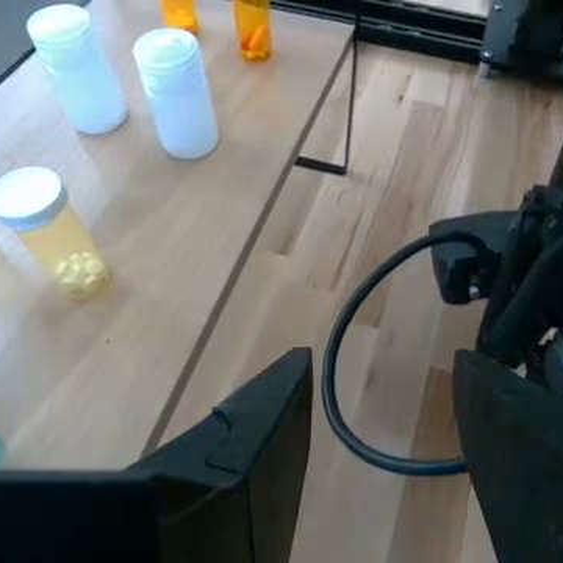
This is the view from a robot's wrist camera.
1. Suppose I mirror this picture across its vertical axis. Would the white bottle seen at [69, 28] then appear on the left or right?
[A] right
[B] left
A
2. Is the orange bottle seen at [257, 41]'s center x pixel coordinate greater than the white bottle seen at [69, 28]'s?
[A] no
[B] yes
B
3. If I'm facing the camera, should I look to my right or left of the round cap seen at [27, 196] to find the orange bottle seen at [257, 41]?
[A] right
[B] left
B
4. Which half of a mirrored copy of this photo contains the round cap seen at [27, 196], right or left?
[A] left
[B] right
B
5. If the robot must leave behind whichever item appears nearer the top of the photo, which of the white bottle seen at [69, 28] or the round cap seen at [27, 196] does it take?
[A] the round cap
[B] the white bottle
A
